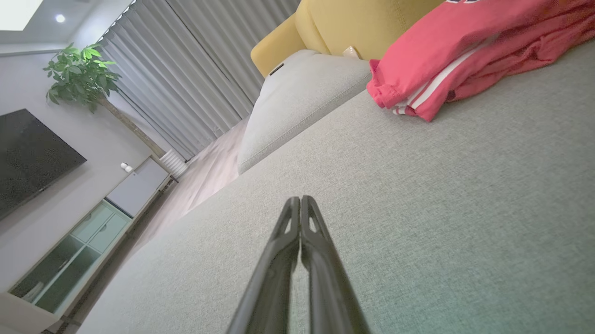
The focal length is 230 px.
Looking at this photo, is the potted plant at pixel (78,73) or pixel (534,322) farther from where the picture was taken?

the potted plant at pixel (78,73)

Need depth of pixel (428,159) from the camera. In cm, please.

around 20.4 centimeters

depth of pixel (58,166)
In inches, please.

around 84.5 inches

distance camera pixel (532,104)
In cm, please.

around 18.4 centimeters

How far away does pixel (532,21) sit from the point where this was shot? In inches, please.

around 8.1 inches

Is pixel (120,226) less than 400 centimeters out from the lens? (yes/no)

yes

